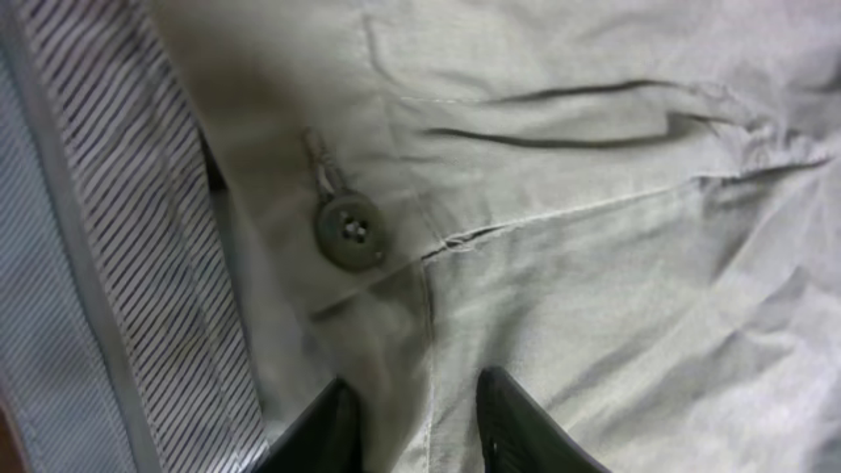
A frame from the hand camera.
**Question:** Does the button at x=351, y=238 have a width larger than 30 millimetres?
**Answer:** No.

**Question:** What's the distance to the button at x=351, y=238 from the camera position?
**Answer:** 92 millimetres.

